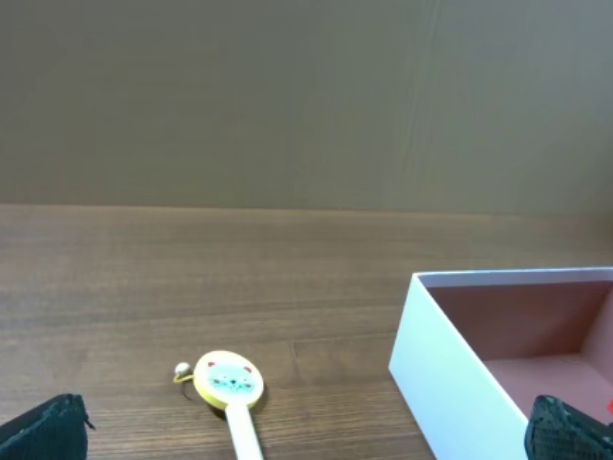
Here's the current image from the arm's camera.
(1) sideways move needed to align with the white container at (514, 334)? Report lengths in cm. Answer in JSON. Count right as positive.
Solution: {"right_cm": 16.9}
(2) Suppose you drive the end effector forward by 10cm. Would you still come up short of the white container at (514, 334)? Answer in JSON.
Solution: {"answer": true}
